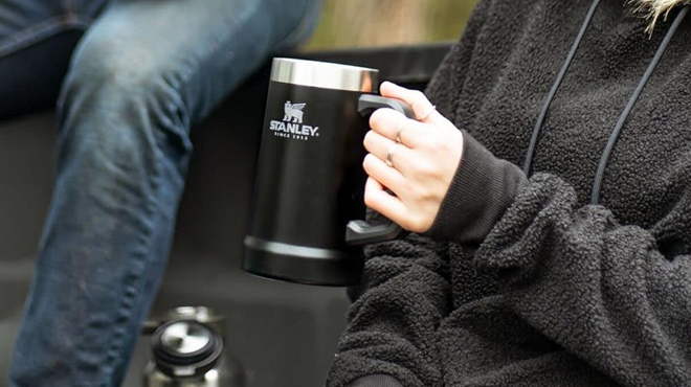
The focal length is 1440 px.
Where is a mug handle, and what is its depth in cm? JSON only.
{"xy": [361, 226], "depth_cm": 105.7}
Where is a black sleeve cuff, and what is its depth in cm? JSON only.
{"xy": [476, 196], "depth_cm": 106.6}
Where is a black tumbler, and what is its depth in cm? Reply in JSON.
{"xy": [314, 174], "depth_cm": 104.6}
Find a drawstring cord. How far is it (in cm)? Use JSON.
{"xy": [630, 106], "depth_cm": 115.0}
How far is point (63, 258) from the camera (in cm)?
119.5
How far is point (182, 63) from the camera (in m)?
1.296
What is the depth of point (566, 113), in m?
1.186
